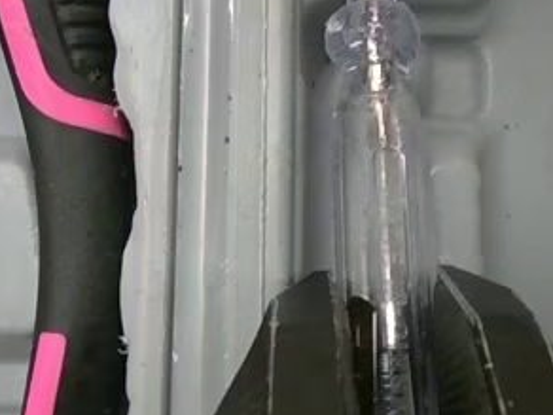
Are the camera and the screwdriver @ <374, 144> more than 2 in apart? Return a boolean. Answer: True
How far is the spot at pixel <459, 144> located from the screwdriver @ <374, 144>? (Unit: inches) Leave out the unit. Answer: 0.6
Based on this photo, what's the distance between the spot at pixel <205, 281> and the spot at pixel <131, 273>? (Unit: inches) Leave out the unit. Answer: 0.4
Compute the depth of the spot at pixel <459, 144> in camera coordinates. (Unit: inches) Leave out the unit. Answer: 4.3
So how far is the spot at pixel <84, 144> from the spot at pixel <442, 254>? (Unit: inches) Leave out the unit. Answer: 2.0
Estimate depth: the spot at pixel <84, 144>. (Unit: inches) Leave out the unit. Answer: 3.9
Estimate the real-world distance between the spot at pixel <209, 205> and the spot at pixel <152, 256>. (Unit: inches) Leave out the unit. Answer: 0.4
What is the depth value of the spot at pixel <152, 256>? (Unit: inches) Leave out the unit. Answer: 3.7
